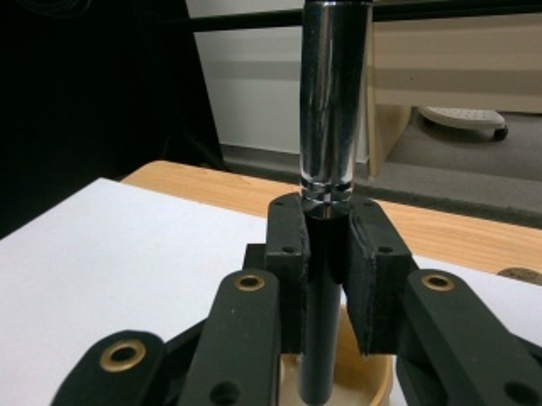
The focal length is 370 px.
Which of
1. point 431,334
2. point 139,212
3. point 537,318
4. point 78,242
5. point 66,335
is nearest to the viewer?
point 431,334

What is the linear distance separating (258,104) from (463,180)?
913mm

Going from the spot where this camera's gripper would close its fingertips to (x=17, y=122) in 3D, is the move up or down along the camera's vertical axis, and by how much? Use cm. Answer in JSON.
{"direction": "up", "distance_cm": 23.1}

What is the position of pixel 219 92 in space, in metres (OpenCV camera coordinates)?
(-0.230, -0.500, 1.668)

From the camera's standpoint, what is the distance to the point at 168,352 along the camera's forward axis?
62mm

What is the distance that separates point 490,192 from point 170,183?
50.63 inches

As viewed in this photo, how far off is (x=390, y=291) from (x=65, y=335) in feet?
1.088

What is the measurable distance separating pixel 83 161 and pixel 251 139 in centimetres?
74.8

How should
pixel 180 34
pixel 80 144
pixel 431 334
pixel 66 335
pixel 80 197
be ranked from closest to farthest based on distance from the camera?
pixel 431 334, pixel 66 335, pixel 80 197, pixel 80 144, pixel 180 34

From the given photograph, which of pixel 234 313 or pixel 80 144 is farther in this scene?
pixel 80 144

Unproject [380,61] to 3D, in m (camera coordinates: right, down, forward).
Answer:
(0.389, -0.503, 1.285)

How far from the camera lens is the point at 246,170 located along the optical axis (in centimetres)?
176.5

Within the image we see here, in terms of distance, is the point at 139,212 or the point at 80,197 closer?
the point at 139,212

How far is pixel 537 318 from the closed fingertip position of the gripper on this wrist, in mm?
238

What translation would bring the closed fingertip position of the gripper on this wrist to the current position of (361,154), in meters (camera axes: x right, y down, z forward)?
(0.364, -0.207, 1.403)

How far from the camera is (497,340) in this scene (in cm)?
5.3

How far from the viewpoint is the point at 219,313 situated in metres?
0.062

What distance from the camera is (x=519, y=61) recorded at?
42.59 inches

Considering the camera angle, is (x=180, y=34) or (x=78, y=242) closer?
(x=78, y=242)

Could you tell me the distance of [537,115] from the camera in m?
1.772

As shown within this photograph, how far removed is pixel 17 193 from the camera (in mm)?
1088

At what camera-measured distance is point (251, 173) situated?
1.735 metres

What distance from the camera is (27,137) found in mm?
1082

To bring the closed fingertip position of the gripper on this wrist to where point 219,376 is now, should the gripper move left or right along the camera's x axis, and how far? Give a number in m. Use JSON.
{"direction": "left", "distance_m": 0.021}

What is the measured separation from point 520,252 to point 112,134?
1.287 m

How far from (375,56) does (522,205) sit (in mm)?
755

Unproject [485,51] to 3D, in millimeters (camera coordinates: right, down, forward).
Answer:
(671, -475, 1111)
